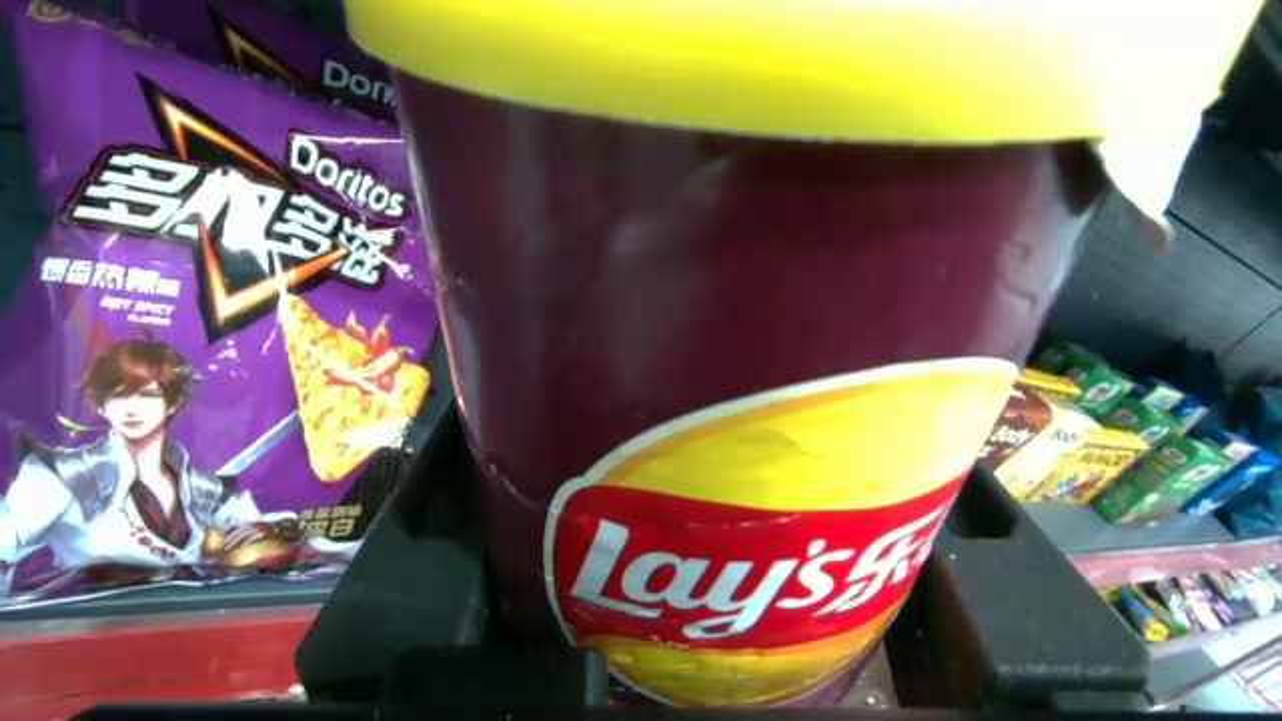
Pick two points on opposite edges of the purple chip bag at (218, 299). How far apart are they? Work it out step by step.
Actual size ≈ 20.7 cm
Edge pixels: (218, 71), (218, 579)
Size in pixels = 579 - 71 = 508 px
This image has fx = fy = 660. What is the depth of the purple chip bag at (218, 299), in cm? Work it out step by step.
Distance from the camera = focal length · actual size / size in pixels = 660 · 20.7 / 508 = 26.9 cm
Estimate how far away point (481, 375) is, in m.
0.063
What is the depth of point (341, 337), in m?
0.280
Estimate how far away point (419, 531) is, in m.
0.085
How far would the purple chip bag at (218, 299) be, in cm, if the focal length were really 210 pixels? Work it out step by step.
Distance from the camera = focal length · actual size / size in pixels = 210 · 20.7 / 508 = 8.6 cm
